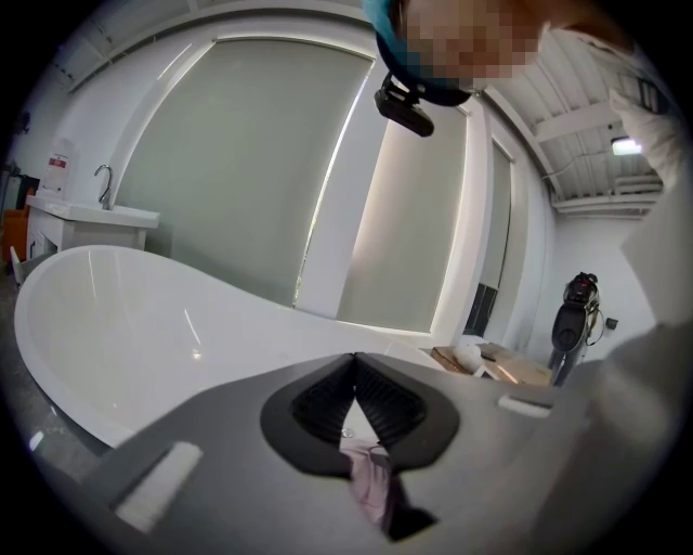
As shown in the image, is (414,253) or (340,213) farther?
(414,253)

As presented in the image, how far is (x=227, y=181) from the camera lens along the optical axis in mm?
666

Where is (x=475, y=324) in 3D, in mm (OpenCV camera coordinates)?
(1333, 537, 1450)

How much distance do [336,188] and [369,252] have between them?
1.279 ft

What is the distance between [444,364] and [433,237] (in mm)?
789

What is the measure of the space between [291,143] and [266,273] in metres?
0.723

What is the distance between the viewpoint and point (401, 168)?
89.0cm

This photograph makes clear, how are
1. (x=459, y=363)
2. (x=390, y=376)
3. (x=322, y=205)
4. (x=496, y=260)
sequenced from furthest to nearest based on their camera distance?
(x=496, y=260)
(x=322, y=205)
(x=459, y=363)
(x=390, y=376)

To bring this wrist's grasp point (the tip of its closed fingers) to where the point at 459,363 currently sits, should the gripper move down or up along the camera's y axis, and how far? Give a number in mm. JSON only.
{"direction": "down", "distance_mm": 286}

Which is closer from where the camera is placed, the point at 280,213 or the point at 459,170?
the point at 280,213

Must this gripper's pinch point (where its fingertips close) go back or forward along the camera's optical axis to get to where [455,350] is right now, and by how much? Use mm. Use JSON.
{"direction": "forward", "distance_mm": 466}

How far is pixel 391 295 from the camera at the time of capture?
3.254ft

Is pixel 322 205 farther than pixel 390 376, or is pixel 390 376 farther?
pixel 322 205

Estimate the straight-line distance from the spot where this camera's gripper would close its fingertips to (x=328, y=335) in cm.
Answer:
64.0

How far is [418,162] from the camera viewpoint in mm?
913

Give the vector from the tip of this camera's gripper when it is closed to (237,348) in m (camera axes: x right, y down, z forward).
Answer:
(-0.474, 0.253, 0.451)

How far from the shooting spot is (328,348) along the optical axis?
69.9 centimetres

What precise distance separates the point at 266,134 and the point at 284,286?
2.802 ft

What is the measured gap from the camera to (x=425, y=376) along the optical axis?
7.2 centimetres

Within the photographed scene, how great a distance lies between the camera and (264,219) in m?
0.753

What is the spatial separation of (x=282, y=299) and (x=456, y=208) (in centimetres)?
132.4

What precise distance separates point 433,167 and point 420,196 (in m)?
0.275

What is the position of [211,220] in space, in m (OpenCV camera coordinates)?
(-0.722, -0.279, 0.674)

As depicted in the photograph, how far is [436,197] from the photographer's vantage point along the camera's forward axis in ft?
3.222

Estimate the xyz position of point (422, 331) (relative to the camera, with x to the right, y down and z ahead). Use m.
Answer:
(0.529, 0.418, 1.106)

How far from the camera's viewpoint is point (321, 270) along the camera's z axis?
717mm

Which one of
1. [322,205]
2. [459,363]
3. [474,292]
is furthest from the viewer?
[474,292]
